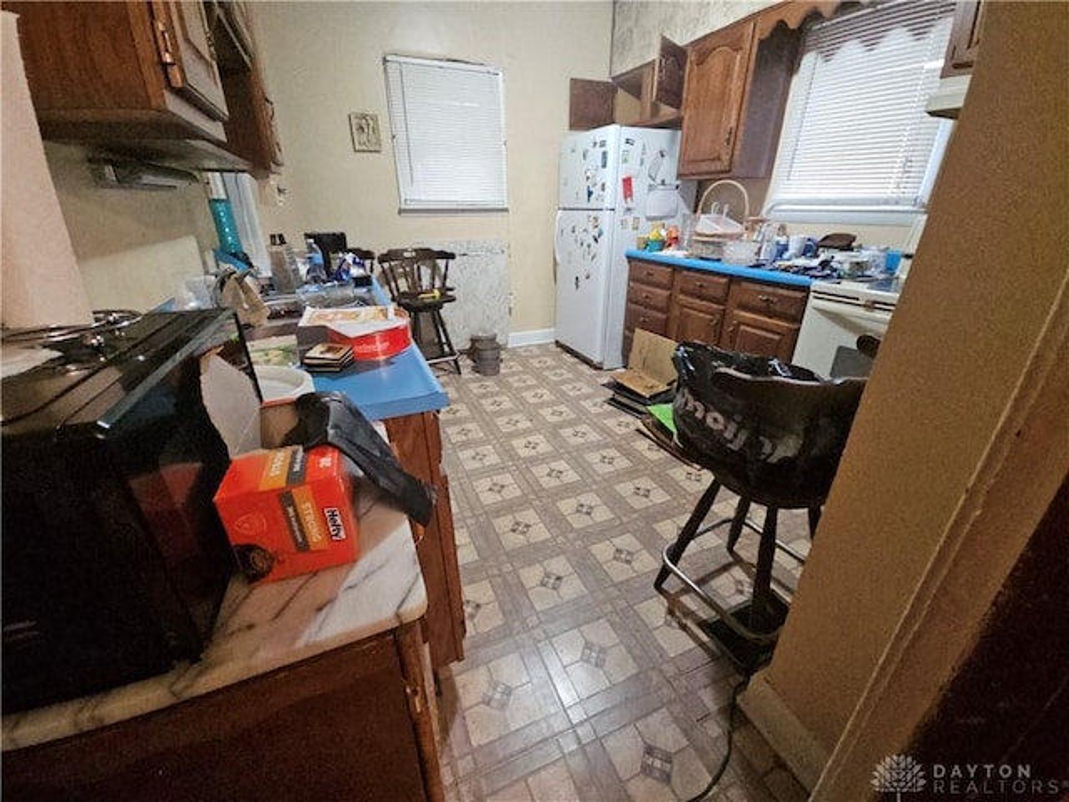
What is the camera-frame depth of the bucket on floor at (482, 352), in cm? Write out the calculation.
Opposite edges: (485, 334), (485, 376)
True span across the line of sight ~ 31.3 cm
Apparent span = 376 - 334 = 42 px
Focal length ~ 430 px
Distance = focal length * true span / apparent span = 430 * 31.3 / 42 = 320.5 cm
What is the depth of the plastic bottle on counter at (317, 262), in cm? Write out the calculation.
Opposite edges: (312, 239), (313, 282)
True span across the line of sight ~ 23.2 cm
Apparent span = sqrt((313 - 312)**2 + (282 - 239)**2) = 43 px
Distance = focal length * true span / apparent span = 430 * 23.2 / 43 = 232.0 cm
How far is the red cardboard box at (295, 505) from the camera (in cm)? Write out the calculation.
Opposite edges: (216, 509), (355, 509)
True span across the line of sight ~ 15.2 cm
Apparent span = 355 - 216 = 139 px
Distance = focal length * true span / apparent span = 430 * 15.2 / 139 = 47.0 cm
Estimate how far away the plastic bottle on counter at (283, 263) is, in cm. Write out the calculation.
Opposite edges: (276, 233), (290, 293)
True span across the line of sight ~ 27.4 cm
Apparent span = sqrt((290 - 276)**2 + (293 - 233)**2) = 62 px
Distance = focal length * true span / apparent span = 430 * 27.4 / 62 = 190.0 cm
